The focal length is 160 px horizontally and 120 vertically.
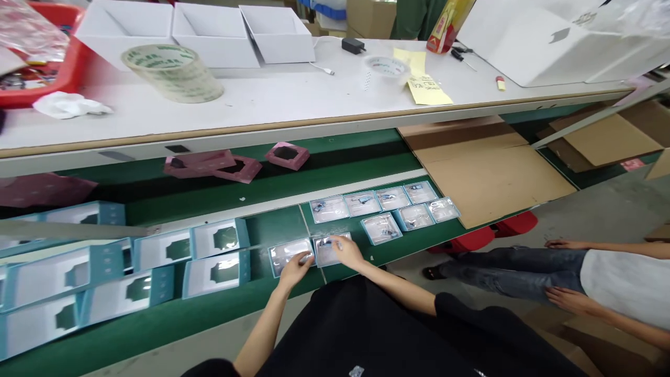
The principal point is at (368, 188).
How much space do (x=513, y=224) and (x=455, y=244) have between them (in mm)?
556

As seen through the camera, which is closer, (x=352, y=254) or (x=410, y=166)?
(x=352, y=254)

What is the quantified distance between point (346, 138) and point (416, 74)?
1.720 feet

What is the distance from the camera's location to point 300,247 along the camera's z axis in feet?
1.977

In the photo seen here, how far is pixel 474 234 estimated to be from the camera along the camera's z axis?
1075mm

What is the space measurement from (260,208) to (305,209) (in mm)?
176

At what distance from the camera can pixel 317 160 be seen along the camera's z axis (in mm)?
799

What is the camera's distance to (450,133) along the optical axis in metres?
1.015

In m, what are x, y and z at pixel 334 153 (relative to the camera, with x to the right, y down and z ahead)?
(-0.169, -0.228, 0.817)

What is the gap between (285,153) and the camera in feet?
2.320

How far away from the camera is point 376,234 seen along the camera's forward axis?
0.656m

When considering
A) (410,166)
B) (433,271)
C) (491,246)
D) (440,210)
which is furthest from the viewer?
(491,246)

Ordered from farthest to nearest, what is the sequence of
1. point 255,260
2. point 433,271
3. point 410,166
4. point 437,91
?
point 433,271 > point 410,166 > point 255,260 > point 437,91

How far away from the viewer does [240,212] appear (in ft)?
2.144

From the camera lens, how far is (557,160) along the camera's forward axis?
3.789 ft

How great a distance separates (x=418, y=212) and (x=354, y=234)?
303 mm

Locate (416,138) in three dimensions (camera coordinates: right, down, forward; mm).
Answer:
(282, -380, 949)

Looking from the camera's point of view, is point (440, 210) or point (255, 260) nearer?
point (255, 260)

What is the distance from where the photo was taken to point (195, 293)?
1.624 ft

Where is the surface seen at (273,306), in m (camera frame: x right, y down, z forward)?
(-0.225, 0.374, 0.390)

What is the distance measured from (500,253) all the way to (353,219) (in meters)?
1.082

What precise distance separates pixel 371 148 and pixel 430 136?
0.387 meters

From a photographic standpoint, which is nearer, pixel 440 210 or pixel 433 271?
pixel 440 210
